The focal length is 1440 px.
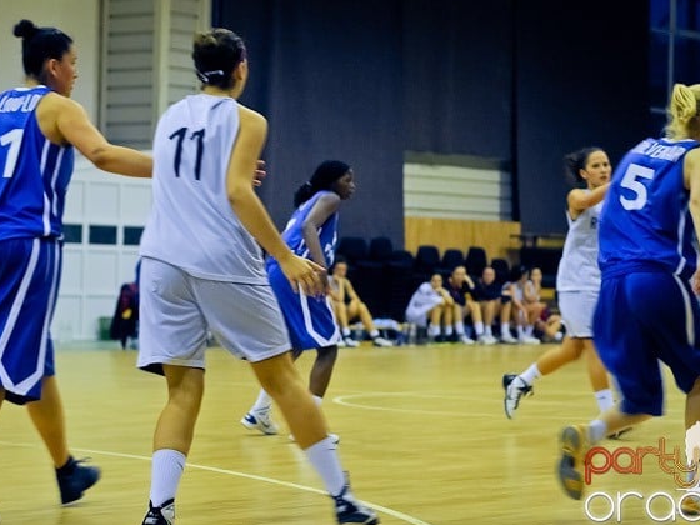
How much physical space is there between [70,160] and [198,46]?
0.79m

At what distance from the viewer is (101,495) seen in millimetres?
5856

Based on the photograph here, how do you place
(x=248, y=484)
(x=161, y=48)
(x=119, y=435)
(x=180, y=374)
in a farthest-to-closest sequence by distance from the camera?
(x=161, y=48) > (x=119, y=435) > (x=248, y=484) > (x=180, y=374)

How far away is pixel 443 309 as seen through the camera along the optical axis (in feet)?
69.9

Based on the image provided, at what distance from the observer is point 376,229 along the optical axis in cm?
2228

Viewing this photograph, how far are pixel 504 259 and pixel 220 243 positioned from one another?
1881cm

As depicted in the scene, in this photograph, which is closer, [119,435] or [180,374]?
[180,374]

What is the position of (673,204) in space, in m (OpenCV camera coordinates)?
(1.21, -0.22, 5.38)

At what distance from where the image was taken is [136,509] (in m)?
5.52

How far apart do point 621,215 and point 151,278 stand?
6.06 ft

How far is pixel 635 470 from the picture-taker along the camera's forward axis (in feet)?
21.1

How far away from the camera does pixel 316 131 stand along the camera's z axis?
70.9 feet

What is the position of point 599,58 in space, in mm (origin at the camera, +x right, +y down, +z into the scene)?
(4510, -3696, 26045)

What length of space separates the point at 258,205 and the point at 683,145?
1.75 metres

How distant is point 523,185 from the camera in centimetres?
2460

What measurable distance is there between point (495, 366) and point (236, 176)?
11.2 meters

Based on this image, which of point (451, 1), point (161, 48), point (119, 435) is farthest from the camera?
point (451, 1)

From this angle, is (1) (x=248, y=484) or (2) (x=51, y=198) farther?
(1) (x=248, y=484)

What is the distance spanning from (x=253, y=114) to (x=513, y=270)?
17.8 metres

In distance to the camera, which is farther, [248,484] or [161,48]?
[161,48]

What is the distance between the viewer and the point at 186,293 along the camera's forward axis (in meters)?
4.77

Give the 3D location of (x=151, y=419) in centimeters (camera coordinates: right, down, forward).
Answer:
(-128, 101, 933)

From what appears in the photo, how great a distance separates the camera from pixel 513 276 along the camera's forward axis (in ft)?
73.1
